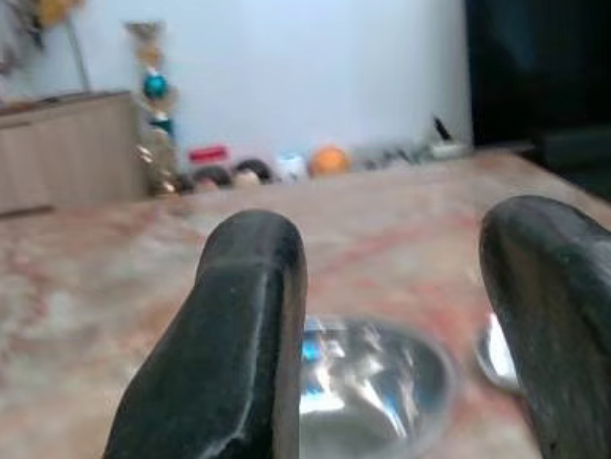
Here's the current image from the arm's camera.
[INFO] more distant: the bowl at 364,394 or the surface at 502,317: the bowl at 364,394
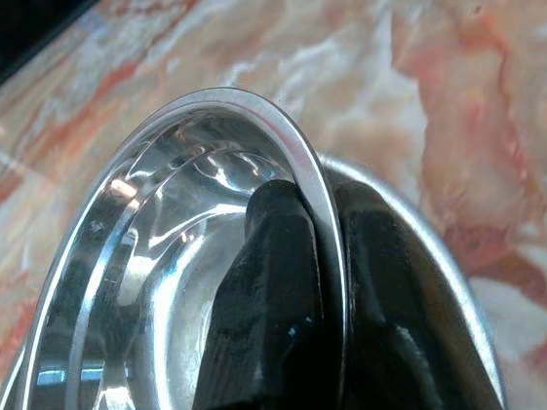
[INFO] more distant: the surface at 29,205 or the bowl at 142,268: the surface at 29,205
